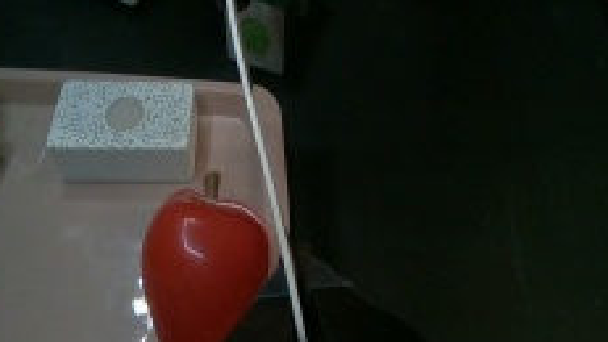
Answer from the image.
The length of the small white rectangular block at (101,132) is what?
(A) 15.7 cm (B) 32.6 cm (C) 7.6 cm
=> (C)
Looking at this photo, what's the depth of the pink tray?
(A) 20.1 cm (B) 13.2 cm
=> (A)
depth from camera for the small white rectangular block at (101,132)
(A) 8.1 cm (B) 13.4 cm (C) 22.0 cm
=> (C)
